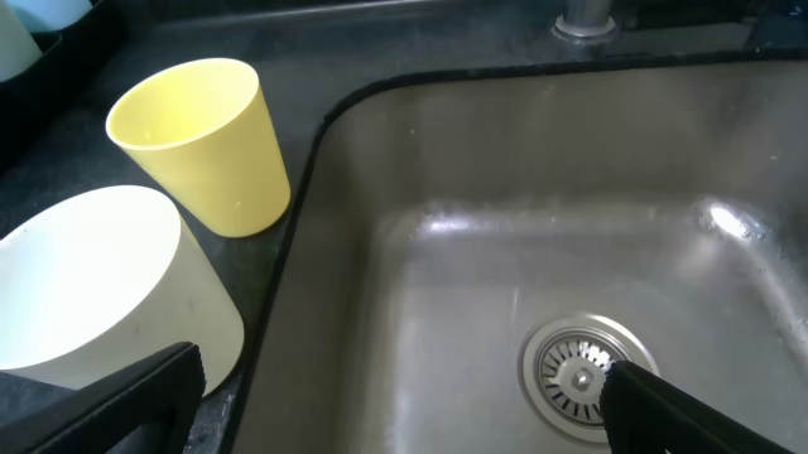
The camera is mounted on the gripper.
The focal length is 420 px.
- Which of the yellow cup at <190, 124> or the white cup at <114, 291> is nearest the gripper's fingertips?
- The white cup
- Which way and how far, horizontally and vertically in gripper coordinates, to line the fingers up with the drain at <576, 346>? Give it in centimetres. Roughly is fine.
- Right 16 centimeters and down 20 centimeters
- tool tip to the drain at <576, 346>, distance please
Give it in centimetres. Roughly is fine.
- 34 centimeters
